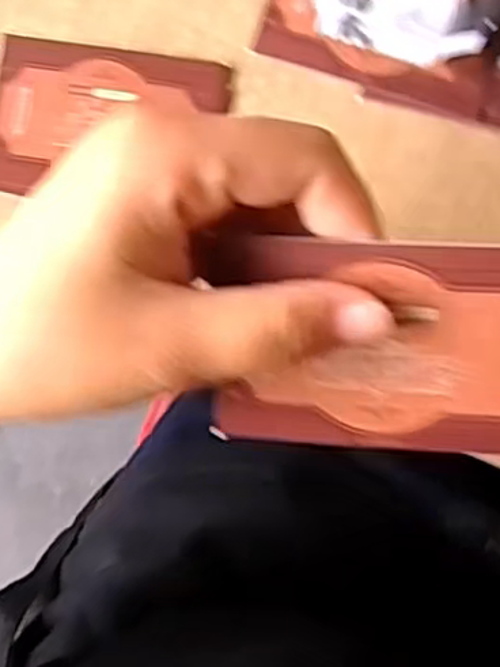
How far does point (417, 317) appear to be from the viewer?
0.192 m

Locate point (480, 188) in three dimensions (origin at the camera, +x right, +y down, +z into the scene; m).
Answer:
(0.081, -0.051, 0.292)

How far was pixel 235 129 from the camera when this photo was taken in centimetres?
17.6

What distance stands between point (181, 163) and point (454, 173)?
0.149m

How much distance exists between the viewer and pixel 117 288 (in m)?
0.179

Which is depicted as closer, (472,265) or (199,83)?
(472,265)

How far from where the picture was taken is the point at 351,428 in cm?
21.0

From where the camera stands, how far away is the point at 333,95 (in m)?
0.289

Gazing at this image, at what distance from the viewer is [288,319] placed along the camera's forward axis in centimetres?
18.2

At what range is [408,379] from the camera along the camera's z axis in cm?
20.1

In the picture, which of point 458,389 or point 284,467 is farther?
point 284,467

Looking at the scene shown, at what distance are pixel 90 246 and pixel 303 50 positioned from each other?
0.487ft

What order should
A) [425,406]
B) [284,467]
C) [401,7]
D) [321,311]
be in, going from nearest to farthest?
[321,311] → [425,406] → [401,7] → [284,467]

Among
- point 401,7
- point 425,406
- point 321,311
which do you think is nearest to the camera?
point 321,311

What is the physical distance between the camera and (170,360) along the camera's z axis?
7.15 inches

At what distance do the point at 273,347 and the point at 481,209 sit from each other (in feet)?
0.466

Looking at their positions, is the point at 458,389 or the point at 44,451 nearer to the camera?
the point at 458,389

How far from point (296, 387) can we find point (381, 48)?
13.9 centimetres

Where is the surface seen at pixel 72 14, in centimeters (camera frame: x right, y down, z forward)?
(-6.5, -11.6, 29.4)

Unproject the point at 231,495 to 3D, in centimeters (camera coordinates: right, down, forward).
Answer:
(-0.9, 7.8, 42.1)

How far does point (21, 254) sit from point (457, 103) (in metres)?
0.169

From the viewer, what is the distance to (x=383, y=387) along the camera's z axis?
20.3cm

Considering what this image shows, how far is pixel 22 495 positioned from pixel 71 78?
86.4 centimetres
